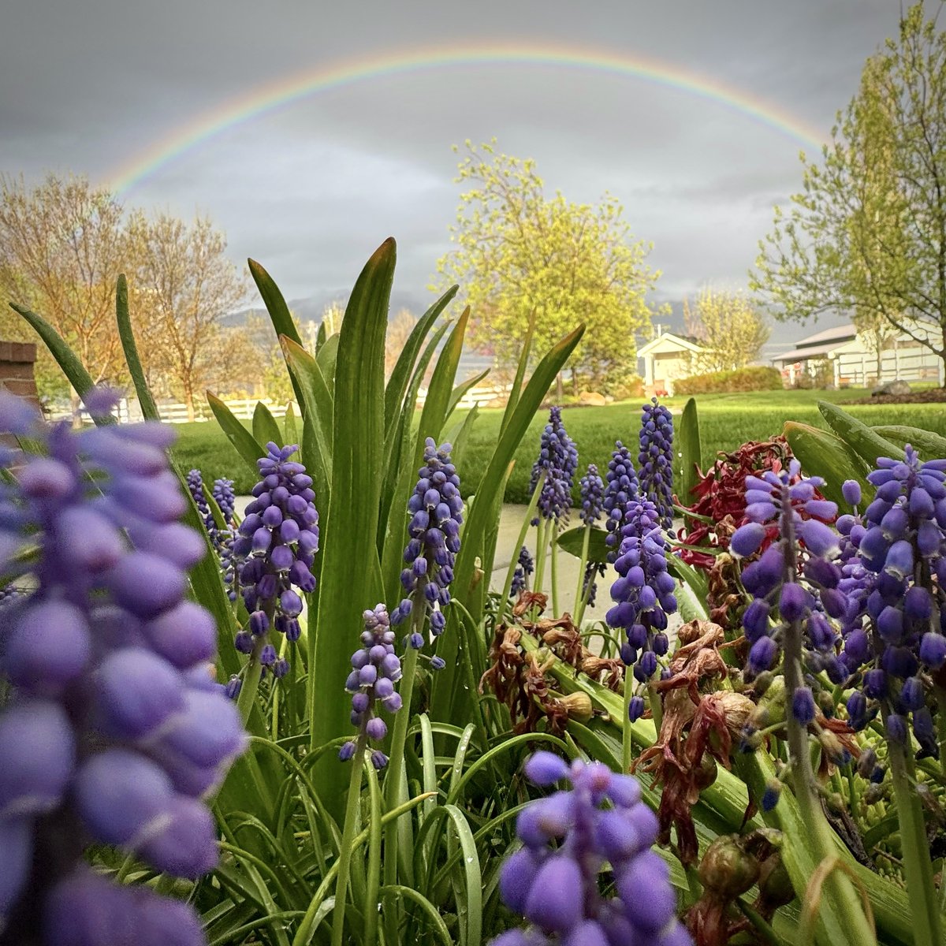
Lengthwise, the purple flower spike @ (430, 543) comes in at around 68 mm.
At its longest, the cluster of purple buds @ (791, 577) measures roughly 58 mm.
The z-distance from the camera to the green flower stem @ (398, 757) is 343 mm.
